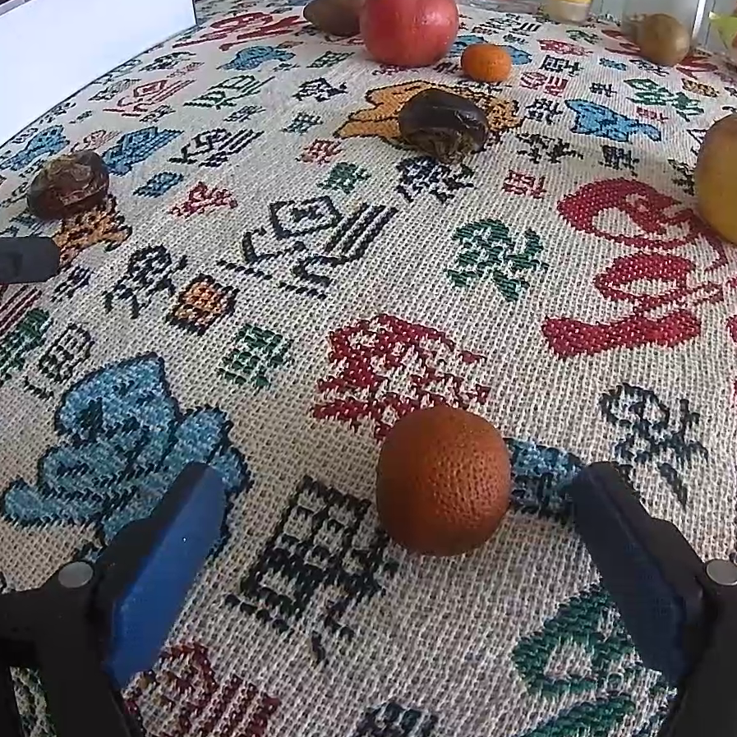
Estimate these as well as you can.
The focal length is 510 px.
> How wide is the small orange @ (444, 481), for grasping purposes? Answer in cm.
2.8 cm
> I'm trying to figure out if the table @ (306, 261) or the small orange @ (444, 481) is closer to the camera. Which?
The small orange is the nearer one.
